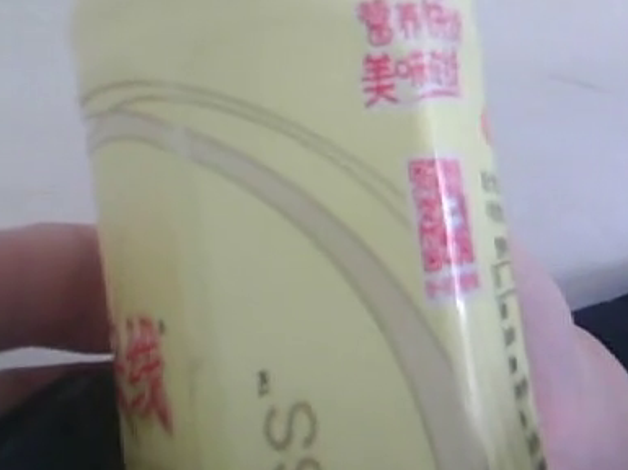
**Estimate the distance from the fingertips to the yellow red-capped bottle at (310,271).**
Approx. 0.043 m

